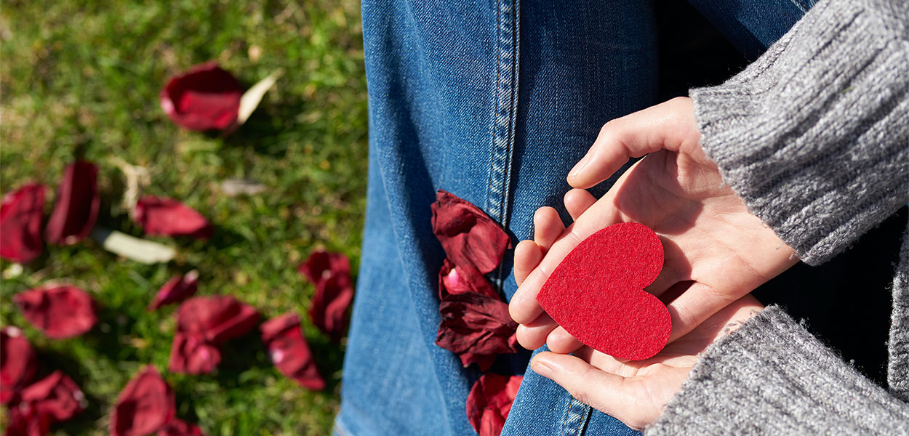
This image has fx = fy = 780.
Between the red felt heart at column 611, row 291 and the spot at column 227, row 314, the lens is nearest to the red felt heart at column 611, row 291.
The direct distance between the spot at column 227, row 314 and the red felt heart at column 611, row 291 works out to three hundred twenty-two millimetres.
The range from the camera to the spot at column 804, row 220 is three hundred forty-eight millimetres.
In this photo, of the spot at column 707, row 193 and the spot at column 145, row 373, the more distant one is the spot at column 145, row 373.
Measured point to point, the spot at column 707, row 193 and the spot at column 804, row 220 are forty-six millimetres apart.
